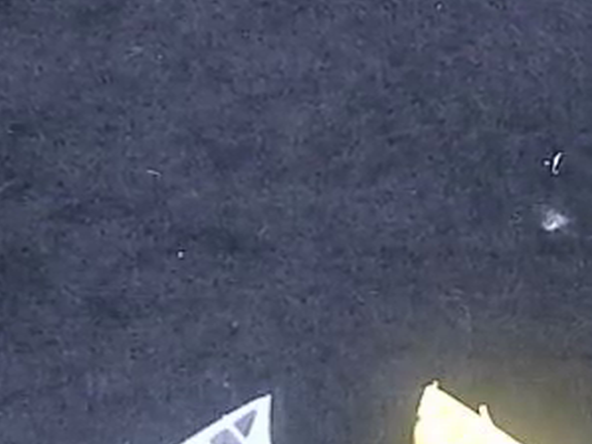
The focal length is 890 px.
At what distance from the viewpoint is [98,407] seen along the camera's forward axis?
17.9 centimetres

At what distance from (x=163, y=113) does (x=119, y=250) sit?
36 millimetres

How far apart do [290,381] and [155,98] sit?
7.3 cm

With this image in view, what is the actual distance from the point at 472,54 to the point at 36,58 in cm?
11.1

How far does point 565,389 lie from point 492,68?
0.300 feet

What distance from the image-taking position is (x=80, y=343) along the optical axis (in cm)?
18.4

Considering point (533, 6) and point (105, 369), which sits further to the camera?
point (533, 6)

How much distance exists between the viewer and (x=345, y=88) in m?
0.230

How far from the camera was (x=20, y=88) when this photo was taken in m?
0.206

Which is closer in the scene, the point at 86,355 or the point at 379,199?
the point at 86,355

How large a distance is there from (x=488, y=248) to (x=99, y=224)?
3.64 inches

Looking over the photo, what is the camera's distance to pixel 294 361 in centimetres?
19.4

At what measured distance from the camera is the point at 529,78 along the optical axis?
249 mm

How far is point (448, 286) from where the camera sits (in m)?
0.213

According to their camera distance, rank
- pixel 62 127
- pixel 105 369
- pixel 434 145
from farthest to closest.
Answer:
pixel 434 145
pixel 62 127
pixel 105 369

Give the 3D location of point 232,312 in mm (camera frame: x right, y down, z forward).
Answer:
(-14, 20, 195)

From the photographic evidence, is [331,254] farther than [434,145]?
No

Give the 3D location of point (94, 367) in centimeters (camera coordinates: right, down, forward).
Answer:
(-4.0, 2.9, 18.3)

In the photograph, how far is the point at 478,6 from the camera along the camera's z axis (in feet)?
0.837

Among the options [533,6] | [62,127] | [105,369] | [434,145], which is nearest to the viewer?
[105,369]

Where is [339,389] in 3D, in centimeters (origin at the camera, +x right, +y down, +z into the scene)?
(0.9, 3.7, 19.4)

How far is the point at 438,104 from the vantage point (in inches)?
9.30

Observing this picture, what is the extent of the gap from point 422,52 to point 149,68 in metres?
0.072
